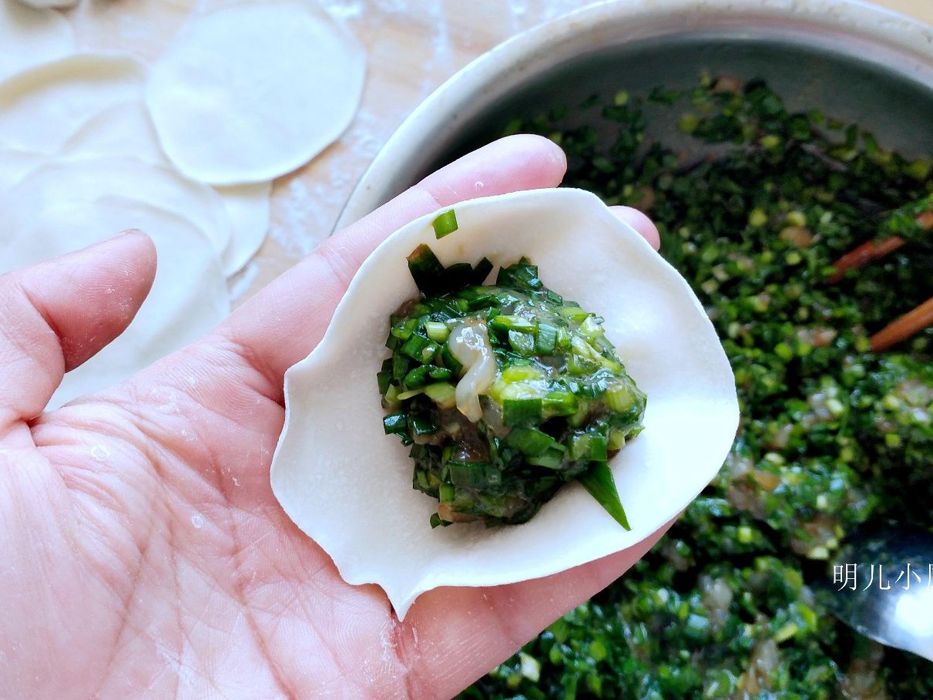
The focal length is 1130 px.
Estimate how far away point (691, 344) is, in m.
0.227
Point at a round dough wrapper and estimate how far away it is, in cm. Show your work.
Position in the image: (571, 519)
Edges: (286, 512), (700, 308)
Size in the image = sqrt((700 - 286)**2 + (512 - 308)**2) = 462 px
True size ~ 9.2 cm
Distance from the camera = focal length * true size / size in the image = 1130 * 9.2 / 462 = 22.5 cm
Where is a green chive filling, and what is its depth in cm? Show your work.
Position in the image: (514, 399)
Edges: (411, 256), (627, 527)
Size in the image = sqrt((627 - 411)**2 + (527 - 256)**2) = 347 px
True size ~ 6.5 cm
Distance from the camera = focal length * true size / size in the image = 1130 * 6.5 / 347 = 21.2 cm
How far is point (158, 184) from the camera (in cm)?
31.2
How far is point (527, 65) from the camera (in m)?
0.248
